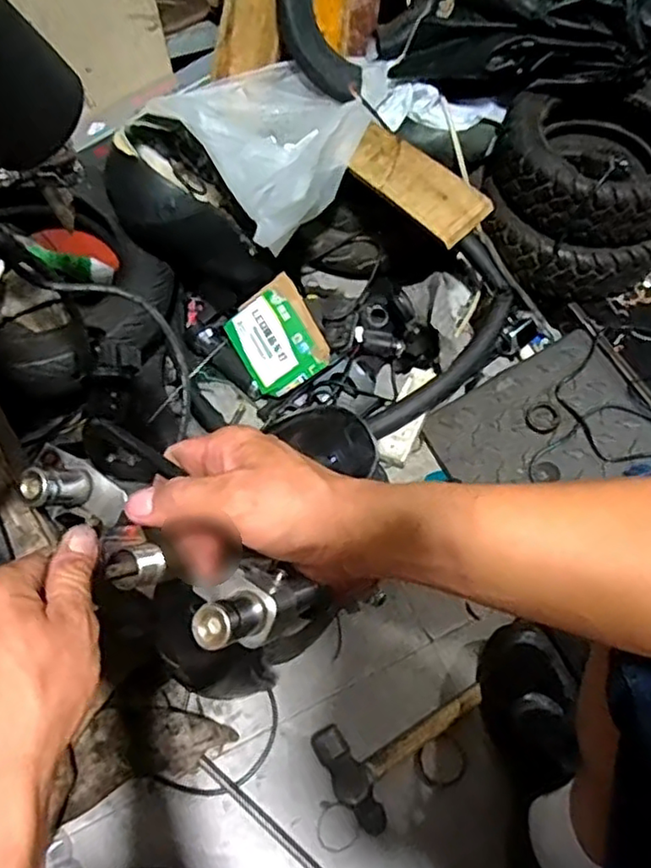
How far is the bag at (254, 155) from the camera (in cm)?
85.0
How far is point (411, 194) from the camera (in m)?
0.79
